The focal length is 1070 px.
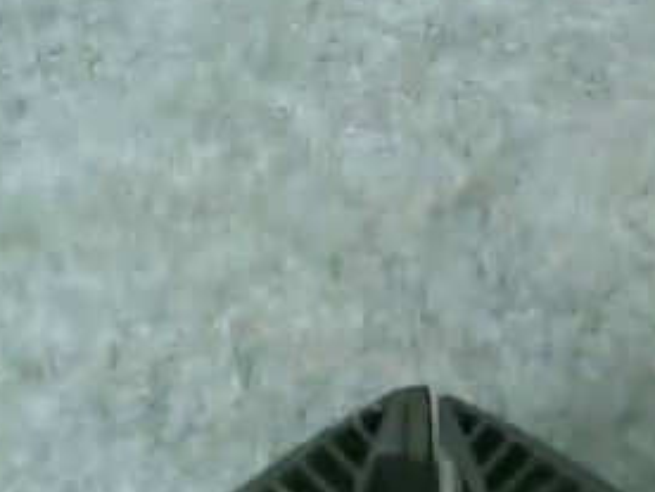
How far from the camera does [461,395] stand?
0.209 meters

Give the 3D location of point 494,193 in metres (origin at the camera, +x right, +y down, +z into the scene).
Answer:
(0.037, -0.012, 0.238)

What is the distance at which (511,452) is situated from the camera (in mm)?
121

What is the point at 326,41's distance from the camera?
267mm

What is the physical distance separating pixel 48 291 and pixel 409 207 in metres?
0.076

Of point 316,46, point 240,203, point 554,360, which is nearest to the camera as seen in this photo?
point 554,360

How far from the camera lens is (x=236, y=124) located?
252mm

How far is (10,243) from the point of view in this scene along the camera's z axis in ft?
0.773

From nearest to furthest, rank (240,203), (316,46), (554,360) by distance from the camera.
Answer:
(554,360)
(240,203)
(316,46)

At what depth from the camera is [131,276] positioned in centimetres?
23.0

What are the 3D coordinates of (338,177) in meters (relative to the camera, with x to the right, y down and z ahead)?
(0.002, -0.015, 0.242)

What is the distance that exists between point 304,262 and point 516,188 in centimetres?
5.1

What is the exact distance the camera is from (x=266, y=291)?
0.226 m

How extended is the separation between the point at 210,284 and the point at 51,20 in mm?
89

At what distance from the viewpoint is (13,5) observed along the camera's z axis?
0.277 m

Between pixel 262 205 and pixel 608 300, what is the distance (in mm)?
78

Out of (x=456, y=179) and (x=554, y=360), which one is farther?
(x=456, y=179)

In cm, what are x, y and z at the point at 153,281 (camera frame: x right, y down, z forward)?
(-3.5, 0.7, 22.8)

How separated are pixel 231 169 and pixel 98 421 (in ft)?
0.210

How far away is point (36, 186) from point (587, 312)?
0.121m

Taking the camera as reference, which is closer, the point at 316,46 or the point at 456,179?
the point at 456,179

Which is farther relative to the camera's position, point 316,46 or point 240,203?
point 316,46

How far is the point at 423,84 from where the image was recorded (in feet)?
0.846
